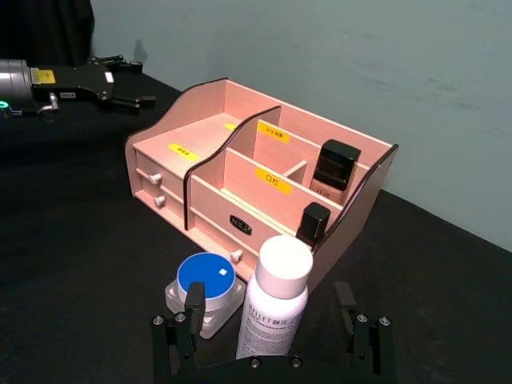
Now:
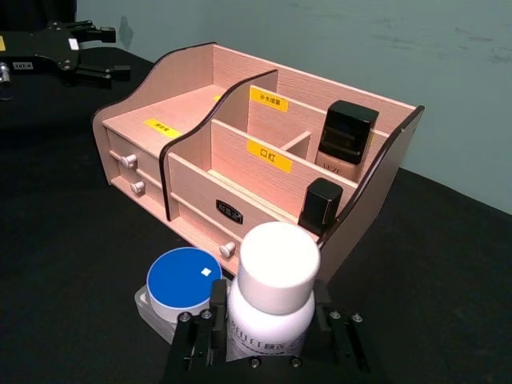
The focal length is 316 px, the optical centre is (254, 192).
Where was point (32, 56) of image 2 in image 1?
[76, 87]
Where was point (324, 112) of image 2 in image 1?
[318, 146]
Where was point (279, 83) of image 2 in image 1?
[281, 117]
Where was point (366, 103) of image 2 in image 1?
[352, 140]
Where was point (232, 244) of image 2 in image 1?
[240, 251]
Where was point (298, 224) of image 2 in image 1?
[296, 237]
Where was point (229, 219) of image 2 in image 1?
[240, 231]
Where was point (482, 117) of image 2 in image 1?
[450, 151]
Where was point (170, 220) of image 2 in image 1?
[187, 229]
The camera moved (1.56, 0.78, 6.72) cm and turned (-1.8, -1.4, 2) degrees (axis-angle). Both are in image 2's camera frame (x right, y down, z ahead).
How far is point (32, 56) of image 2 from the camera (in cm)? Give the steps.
Same point in image 1: (76, 87)
Lens distortion: small
Without the rotation = (76, 87) rotated by (1.8, 1.4, -2) degrees = (81, 84)
Shift in x = 81 - 32 = 49 px
Pixels from centre = 81 - 254 = -173 px
Depth = (focal length × move right - pixels from centre × move ahead) / shift = (316 × 1.56 - (-173) × 6.72) / 49 = (492.96 - (-1162.56)) / 49 = 1655.52 / 49 = 33.8 cm
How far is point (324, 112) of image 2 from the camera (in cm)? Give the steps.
Same point in image 1: (318, 146)
Lens distortion: small
Without the rotation = (318, 146) rotated by (1.8, 1.4, -2) degrees = (325, 133)
Shift in y = 133 - 112 = 21 px
Pixels from centre = 133 - 192 = -59 px
Depth = (focal length × move down - pixels from centre × move ahead) / shift = (316 × 0.78 - (-59) × 6.72) / 21 = (246.48 - (-396.48)) / 21 = 642.96 / 21 = 30.6 cm
